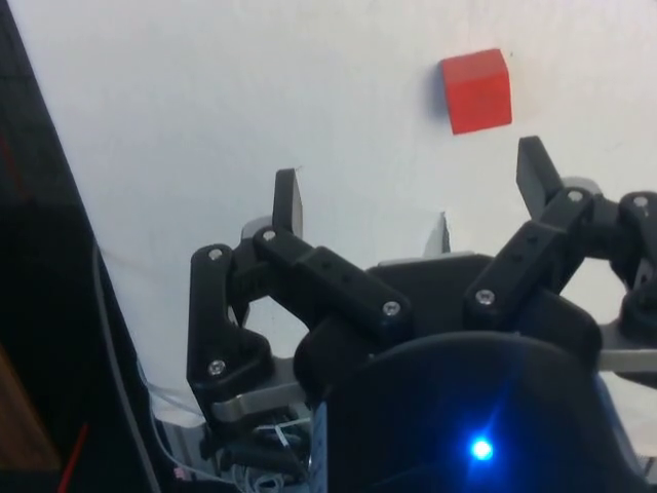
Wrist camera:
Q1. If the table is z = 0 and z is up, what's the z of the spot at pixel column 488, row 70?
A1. 40mm.

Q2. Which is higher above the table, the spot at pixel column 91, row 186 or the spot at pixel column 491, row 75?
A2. The spot at pixel column 491, row 75.

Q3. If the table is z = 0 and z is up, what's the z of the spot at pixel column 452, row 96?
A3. 49mm.

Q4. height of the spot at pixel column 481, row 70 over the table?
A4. 37mm.

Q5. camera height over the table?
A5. 535mm.

